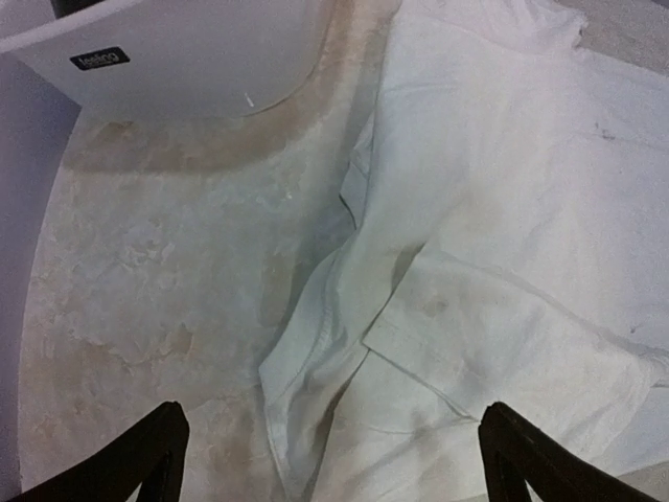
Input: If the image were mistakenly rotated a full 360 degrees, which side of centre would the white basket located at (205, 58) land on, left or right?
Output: left
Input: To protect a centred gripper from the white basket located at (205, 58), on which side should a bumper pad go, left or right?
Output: left
